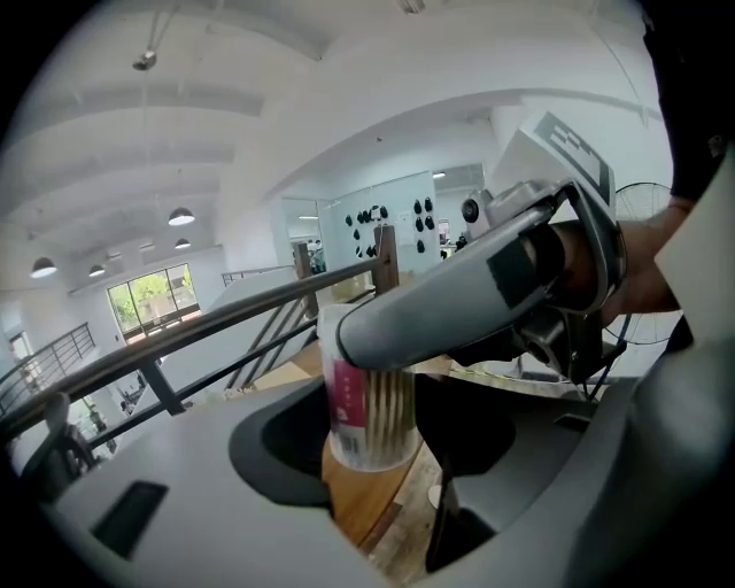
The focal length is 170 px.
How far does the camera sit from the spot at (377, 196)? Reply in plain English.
The camera is 3.38 m from the spot at (377, 196).
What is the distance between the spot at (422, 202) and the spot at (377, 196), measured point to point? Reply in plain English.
roughly 0.98 m
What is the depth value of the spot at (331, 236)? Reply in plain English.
4.09 m or so.
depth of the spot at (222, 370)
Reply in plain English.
Close to 0.55 m.
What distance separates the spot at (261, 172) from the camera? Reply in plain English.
I'd estimate 2.14 m.
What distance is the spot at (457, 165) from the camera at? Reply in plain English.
I'd say 2.39 m.
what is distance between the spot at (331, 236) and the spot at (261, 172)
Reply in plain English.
Around 2.15 m.
